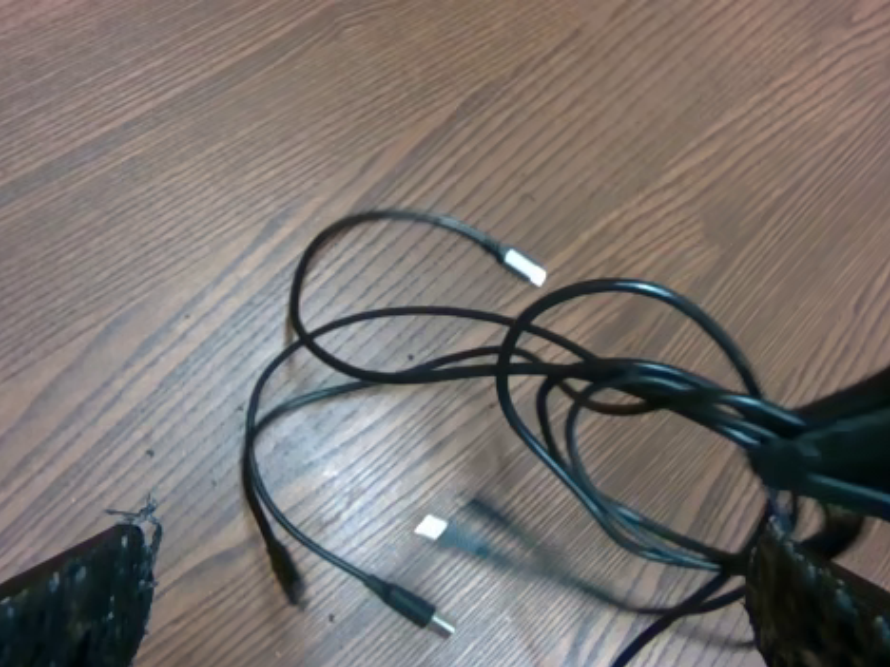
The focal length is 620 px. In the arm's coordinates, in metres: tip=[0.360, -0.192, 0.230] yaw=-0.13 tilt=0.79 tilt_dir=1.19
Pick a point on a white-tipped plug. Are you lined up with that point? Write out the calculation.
White-tipped plug: pixel (518, 263)
Spot straight below the gripper: (339, 544)
Offset right in the picture ≈ 0.098 m
Offset up in the picture ≈ 0.167 m
Picture right, in the arm's axes = (cos(yaw), sin(yaw)) = (cos(-0.13), sin(-0.13)) = (0.992, -0.130)
Picture up, in the arm's axes = (-sin(yaw), cos(yaw)) = (0.130, 0.992)
Move = offset right × picture right + offset up × picture up = 0.098 × (0.992, -0.130) + 0.167 × (0.130, 0.992) = (0.119, 0.153) m
Goal = tip + move = (0.360, -0.192) + (0.119, 0.153) = (0.479, -0.039) m
Distance to move = √(0.119² + 0.153²) = 0.194 m
Lined up (within 0.02 m)? 0.194 ≥ 0.02, so no
